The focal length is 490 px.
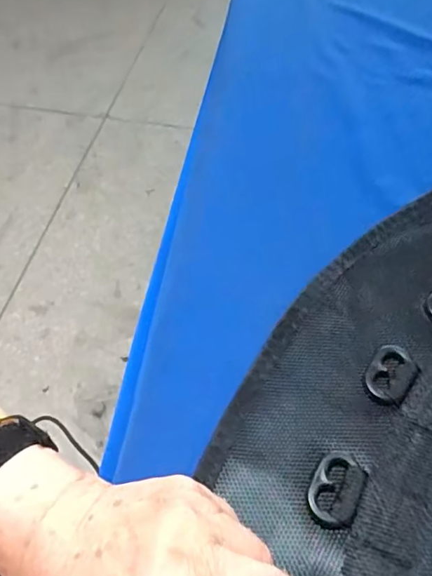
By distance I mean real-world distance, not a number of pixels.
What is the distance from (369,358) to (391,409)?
1.35 inches

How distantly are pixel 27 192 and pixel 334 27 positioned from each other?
110.3cm

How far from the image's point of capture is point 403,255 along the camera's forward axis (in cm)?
38.1

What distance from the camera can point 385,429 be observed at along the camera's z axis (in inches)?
12.14

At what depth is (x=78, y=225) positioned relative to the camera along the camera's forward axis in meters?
1.354

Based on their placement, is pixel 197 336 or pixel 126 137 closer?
pixel 197 336

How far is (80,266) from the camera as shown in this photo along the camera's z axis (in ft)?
4.216

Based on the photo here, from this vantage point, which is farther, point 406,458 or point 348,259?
point 348,259

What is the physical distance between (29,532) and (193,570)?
0.087m

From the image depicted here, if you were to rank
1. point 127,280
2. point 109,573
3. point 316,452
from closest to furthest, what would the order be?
point 109,573
point 316,452
point 127,280

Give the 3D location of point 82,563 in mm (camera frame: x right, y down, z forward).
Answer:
(-60, 122, 227)

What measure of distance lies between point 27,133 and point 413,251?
140.9 cm

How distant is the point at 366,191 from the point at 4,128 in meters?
1.337

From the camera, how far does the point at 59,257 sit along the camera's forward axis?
130.8cm

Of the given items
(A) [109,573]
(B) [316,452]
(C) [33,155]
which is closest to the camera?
(A) [109,573]

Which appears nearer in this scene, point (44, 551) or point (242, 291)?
point (44, 551)

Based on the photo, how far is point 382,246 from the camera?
1.264 ft

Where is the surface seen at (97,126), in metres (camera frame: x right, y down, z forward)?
(-0.401, -0.545, 1.595)

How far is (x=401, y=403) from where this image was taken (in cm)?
31.7

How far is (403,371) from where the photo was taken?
328 millimetres

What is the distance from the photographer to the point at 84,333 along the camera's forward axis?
1161 millimetres

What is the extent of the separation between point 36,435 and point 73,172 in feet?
4.117

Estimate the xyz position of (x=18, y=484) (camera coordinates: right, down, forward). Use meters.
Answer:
(-0.101, 0.100, 0.255)
